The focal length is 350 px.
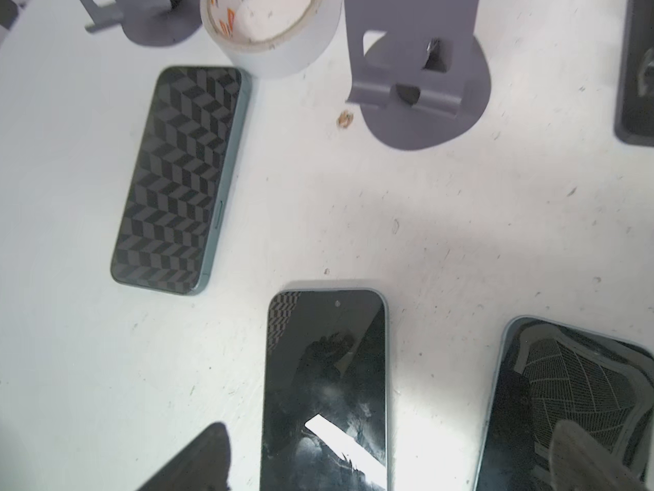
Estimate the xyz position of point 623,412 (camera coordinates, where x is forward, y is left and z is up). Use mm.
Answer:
(139, -137, -72)

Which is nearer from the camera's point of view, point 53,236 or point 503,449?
point 503,449

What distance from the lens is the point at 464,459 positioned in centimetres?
16.4

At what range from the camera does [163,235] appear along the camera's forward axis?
245mm

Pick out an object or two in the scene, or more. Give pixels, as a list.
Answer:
- slim glass phone (323, 407)

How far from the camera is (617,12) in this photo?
178 millimetres

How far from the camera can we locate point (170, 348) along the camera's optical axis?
0.236 meters

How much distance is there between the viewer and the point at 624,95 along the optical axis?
16.1cm

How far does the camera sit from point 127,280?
0.249 metres

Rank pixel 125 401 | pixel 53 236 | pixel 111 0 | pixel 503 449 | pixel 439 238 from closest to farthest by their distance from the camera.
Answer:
pixel 503 449 < pixel 439 238 < pixel 125 401 < pixel 111 0 < pixel 53 236

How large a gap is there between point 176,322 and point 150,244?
5.2 cm

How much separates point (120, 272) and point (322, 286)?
139mm

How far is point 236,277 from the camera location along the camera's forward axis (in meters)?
0.231

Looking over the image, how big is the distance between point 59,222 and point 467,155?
0.299 m

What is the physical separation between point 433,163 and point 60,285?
274mm

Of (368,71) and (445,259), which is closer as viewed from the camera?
(368,71)

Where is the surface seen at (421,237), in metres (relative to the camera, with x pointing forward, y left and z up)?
(0.193, -0.056, 0.004)

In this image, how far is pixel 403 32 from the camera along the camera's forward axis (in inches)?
5.65
